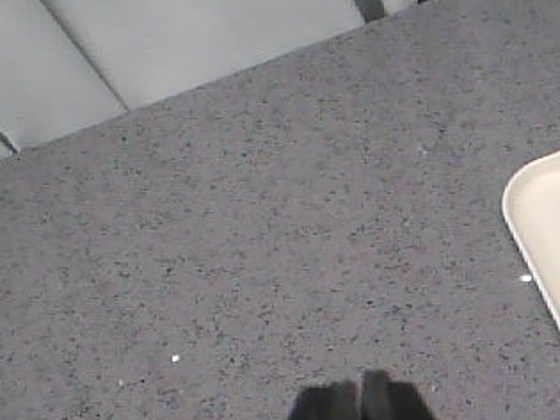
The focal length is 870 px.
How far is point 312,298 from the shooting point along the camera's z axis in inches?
20.73

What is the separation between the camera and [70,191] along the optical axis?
2.108 ft

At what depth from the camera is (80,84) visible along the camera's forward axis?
64.7 cm

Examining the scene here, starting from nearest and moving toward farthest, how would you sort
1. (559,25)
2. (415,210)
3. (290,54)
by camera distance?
(415,210) < (559,25) < (290,54)

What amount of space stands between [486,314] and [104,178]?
30.0 cm

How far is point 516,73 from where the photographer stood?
58.4cm

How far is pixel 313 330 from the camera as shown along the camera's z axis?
512mm

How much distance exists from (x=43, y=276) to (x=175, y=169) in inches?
4.48

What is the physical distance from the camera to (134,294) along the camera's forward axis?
56.9cm

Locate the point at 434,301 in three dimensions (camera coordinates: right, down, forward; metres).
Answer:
(0.090, 0.053, 0.499)

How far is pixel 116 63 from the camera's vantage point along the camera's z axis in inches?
25.55

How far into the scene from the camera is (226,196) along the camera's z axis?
59.6cm

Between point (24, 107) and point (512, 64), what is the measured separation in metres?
0.347

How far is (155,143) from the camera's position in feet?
2.123

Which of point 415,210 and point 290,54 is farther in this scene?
point 290,54

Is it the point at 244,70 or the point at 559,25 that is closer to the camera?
the point at 559,25

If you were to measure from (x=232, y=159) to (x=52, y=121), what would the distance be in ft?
0.481

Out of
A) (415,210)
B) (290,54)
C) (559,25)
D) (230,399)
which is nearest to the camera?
(230,399)

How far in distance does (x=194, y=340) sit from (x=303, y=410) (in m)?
0.437

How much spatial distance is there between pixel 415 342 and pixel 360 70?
0.746ft

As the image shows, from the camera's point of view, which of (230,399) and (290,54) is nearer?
(230,399)

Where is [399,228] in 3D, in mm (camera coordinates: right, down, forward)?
(74, 12, 537)

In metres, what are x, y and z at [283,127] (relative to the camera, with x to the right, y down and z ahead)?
(0.003, -0.058, 0.619)
